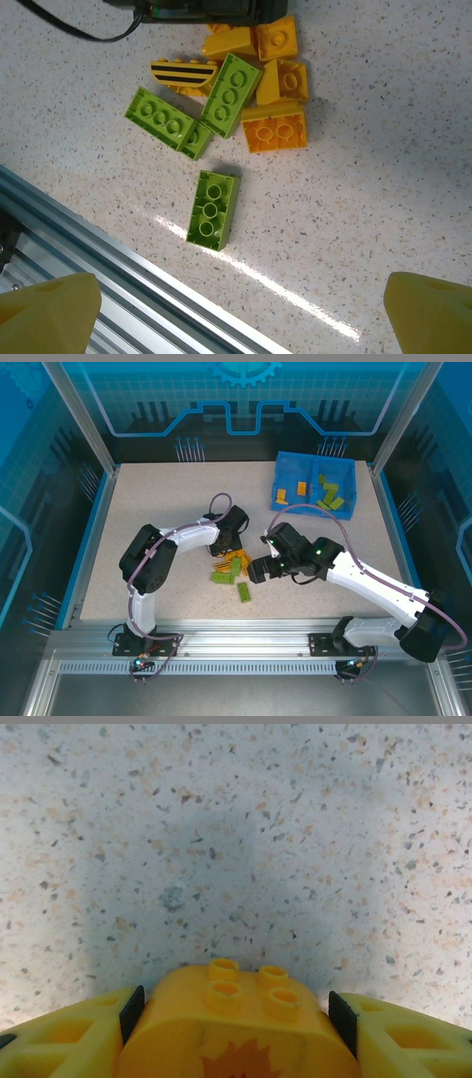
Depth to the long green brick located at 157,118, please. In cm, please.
Around 25.9 centimetres.
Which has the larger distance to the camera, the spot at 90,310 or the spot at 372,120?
The spot at 372,120.
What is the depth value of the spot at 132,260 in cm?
Around 29.2 centimetres.
